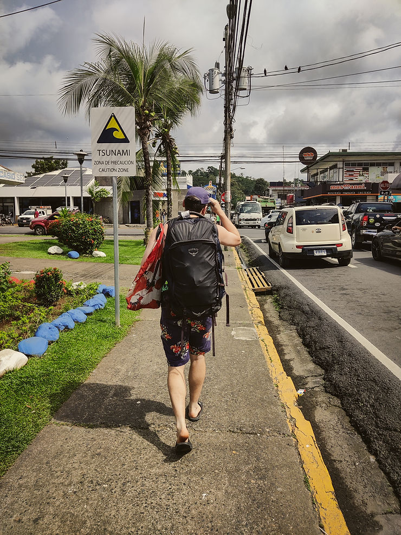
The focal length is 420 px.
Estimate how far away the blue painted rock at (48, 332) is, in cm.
479.7
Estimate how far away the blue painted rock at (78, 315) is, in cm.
561.7
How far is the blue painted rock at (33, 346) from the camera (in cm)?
434.4
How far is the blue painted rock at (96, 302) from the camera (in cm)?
641.0
